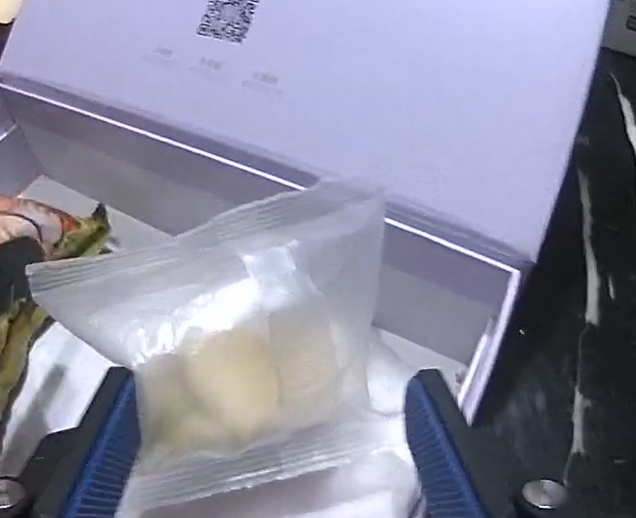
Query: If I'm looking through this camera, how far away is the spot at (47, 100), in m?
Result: 0.201 m.
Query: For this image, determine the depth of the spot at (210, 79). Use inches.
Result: 6.8 in.
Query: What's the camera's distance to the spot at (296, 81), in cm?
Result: 16.4 cm.
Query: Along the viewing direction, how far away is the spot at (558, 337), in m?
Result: 0.197 m.
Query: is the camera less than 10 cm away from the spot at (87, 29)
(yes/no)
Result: No.
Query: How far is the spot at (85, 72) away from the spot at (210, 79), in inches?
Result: 2.2 in.
